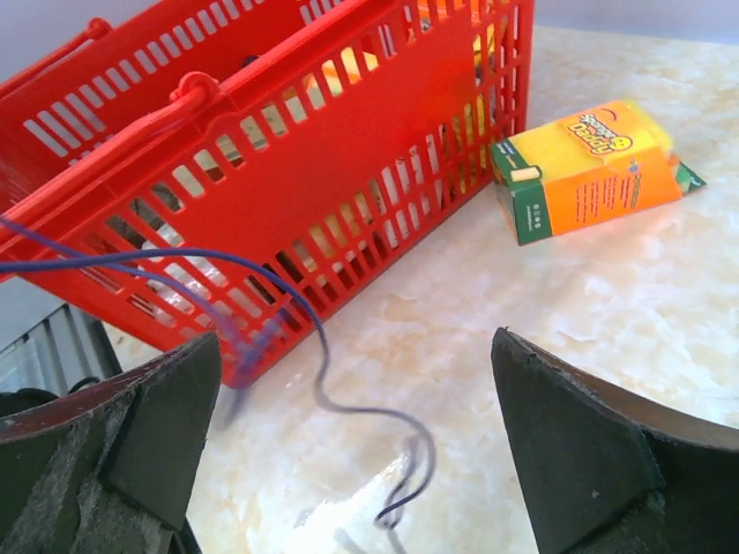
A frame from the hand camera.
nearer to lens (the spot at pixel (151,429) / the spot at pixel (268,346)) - the spot at pixel (151,429)
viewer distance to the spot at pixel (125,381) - 9.8 centimetres
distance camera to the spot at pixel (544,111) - 51.2 centimetres
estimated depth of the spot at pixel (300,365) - 40.6 centimetres
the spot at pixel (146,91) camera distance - 47.2 centimetres
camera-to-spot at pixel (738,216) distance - 35.3 centimetres
